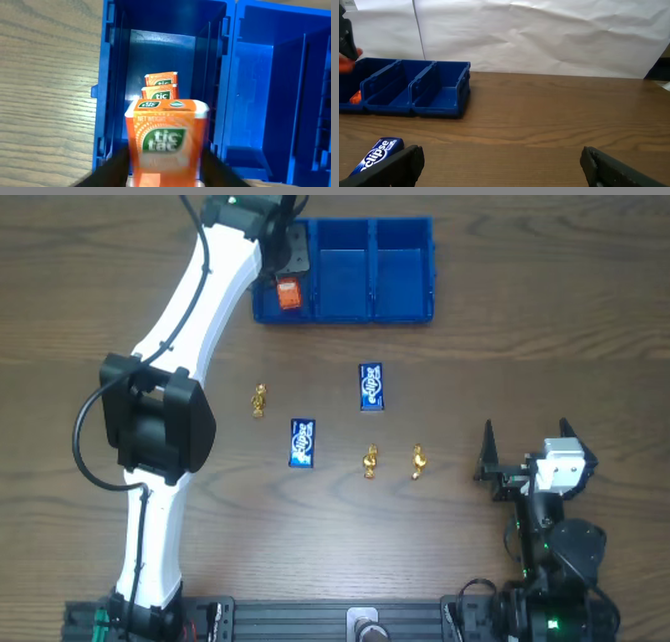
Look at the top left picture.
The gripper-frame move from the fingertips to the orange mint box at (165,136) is 0 cm to the right, 2 cm up and 0 cm back.
